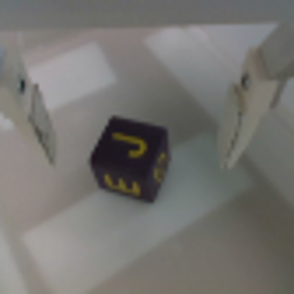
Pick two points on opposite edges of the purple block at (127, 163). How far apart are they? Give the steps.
Actual size ≈ 4.2 cm
Endpoints: (120, 190), (140, 123)
Size in pixels = √((140 - 120)² + (190 - 123)²) = 70 px
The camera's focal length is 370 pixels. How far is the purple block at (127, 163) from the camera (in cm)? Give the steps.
Distance from the camera = focal length × actual size / size in pixels = 370 × 4.2 / 70 = 22.2 cm
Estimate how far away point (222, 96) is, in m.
0.28
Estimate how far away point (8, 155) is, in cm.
25.4
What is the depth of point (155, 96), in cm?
28.1
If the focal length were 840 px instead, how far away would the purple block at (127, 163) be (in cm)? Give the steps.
Distance from the camera = focal length × actual size / size in pixels = 840 × 4.2 / 70 = 50.4 cm
